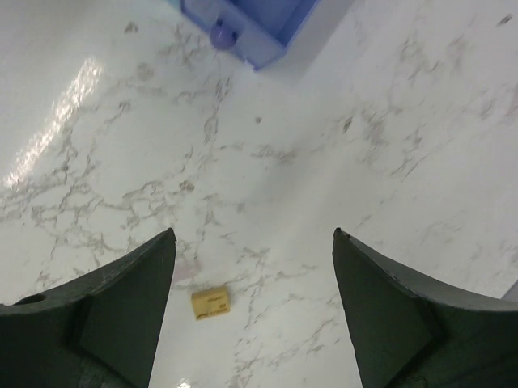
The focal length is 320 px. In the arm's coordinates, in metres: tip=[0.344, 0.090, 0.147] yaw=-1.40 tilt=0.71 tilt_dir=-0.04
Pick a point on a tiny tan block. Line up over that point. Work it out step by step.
Tiny tan block: at (211, 302)
Spot straight below the gripper: (226, 193)
Gap right in the image ≈ -0.016 m
Gap up in the image ≈ -0.098 m
Image right, in the arm's axes = (cos(yaw), sin(yaw)) = (cos(-1.40), sin(-1.40)) = (0.170, -0.985)
Image up, in the arm's axes = (-sin(yaw), cos(yaw)) = (0.985, 0.170)
Move = gap right × image right + gap up × image up = -0.016 × (0.170, -0.985) + (-0.098) × (0.985, 0.170) = (-0.099, -0.001) m
New position = tip + move = (0.344, 0.090) + (-0.099, -0.001) = (0.245, 0.089) m
Length of the move = √((-0.099)² + (-0.001)²) = 0.099 m
Lined up to begin with (within 0.02 m)? 0.099 ≥ 0.02, so no
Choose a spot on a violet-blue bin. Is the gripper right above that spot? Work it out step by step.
Violet-blue bin: at (257, 30)
Spot straight below the gripper: (226, 193)
Gap right in the image ≈ 0.011 m
Gap up in the image ≈ 0.108 m
Image right, in the arm's axes = (cos(yaw), sin(yaw)) = (cos(-1.40), sin(-1.40)) = (0.170, -0.985)
Image up, in the arm's axes = (-sin(yaw), cos(yaw)) = (0.985, 0.170)
Move = gap right × image right + gap up × image up = 0.011 × (0.170, -0.985) + 0.108 × (0.985, 0.170) = (0.108, 0.008) m
New position = tip + move = (0.344, 0.090) + (0.108, 0.008) = (0.452, 0.098) m
Length of the move = √(0.108² + 0.008²) = 0.108 m
Lined up (within 0.02 m)? 0.108 ≥ 0.02, so no
